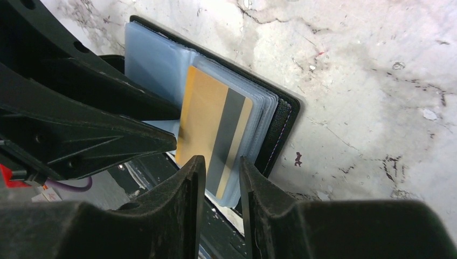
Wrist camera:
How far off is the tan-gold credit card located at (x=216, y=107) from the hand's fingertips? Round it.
roughly 3 centimeters
